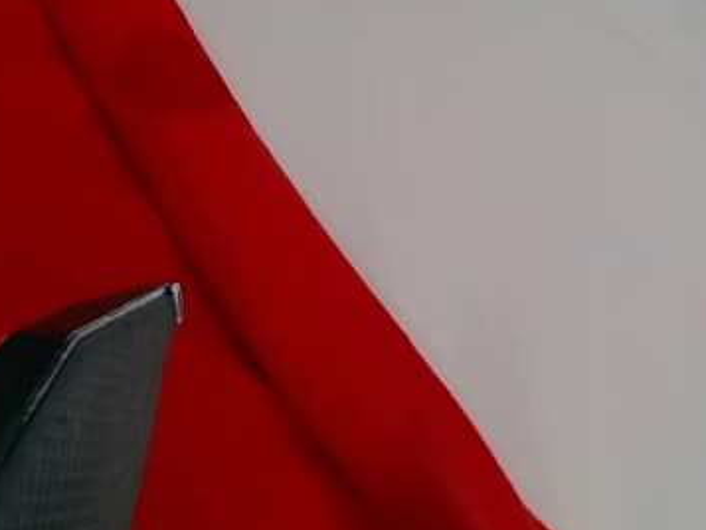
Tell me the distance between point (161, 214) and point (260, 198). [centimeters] 2.6
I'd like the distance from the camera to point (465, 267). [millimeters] 210
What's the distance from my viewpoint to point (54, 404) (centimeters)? 7.0
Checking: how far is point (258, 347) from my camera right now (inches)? 7.1
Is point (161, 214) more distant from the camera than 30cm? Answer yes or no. no
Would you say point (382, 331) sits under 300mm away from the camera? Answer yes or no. yes
